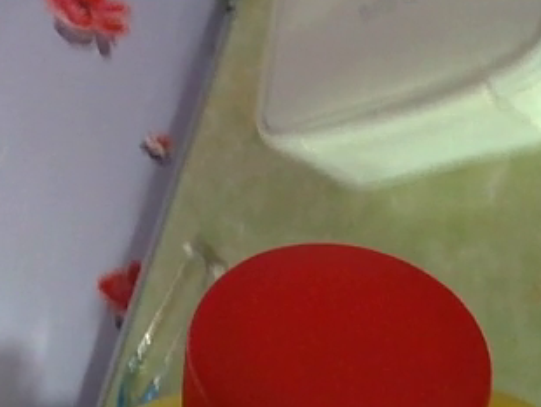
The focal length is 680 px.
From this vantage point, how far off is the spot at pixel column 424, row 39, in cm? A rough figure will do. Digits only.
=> 43
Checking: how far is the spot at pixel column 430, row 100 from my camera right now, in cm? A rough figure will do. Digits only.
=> 42
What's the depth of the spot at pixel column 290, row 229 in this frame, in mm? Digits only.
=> 607
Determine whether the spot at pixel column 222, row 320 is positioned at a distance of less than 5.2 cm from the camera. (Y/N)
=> N
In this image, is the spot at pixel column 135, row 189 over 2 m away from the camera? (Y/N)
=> N
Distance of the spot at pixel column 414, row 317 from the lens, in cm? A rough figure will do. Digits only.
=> 7
